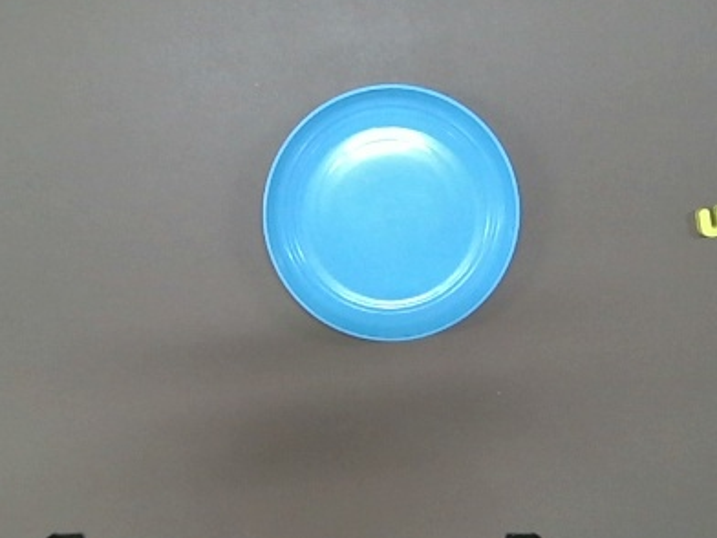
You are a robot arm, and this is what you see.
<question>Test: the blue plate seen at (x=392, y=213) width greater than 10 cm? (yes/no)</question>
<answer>Yes.</answer>
